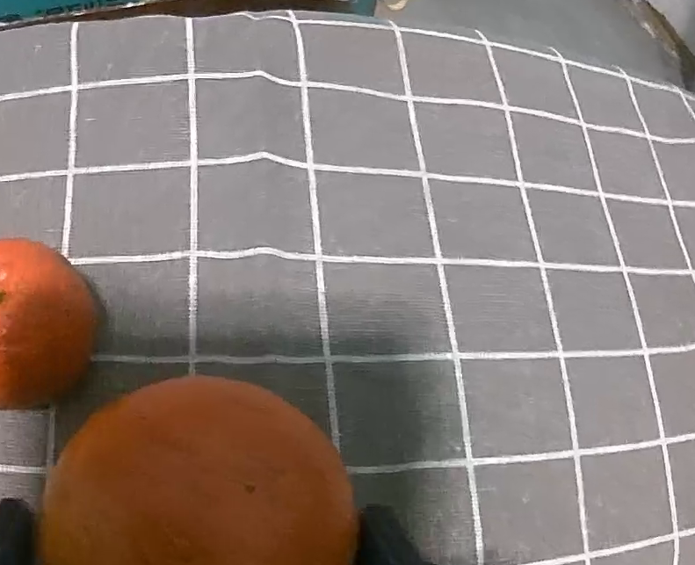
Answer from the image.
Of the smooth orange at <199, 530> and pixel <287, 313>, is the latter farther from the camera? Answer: Yes.
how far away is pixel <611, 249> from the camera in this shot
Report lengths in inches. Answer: About 7.7 in.
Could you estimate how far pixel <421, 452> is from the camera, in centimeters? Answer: About 14.7 cm.
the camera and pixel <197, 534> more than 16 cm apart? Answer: No.
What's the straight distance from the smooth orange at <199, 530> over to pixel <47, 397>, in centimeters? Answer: About 6.3 cm.
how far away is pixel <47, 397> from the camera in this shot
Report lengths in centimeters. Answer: About 11.5 cm.
